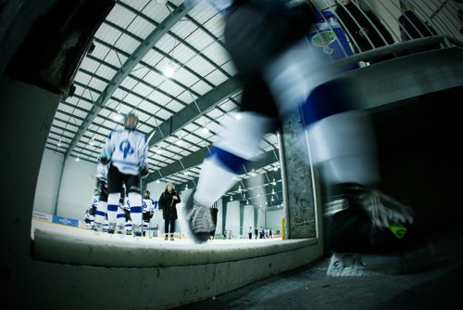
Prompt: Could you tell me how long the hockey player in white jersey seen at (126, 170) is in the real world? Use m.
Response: 1.838 meters.

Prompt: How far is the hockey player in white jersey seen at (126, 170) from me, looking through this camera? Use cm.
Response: 413.4 centimeters.

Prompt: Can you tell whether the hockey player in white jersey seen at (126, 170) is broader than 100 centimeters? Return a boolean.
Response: False

